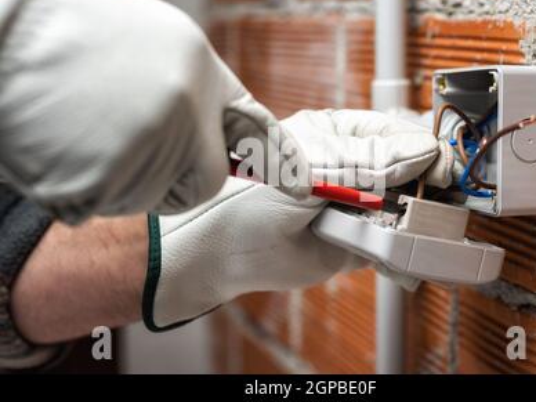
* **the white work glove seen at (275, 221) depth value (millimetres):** 584
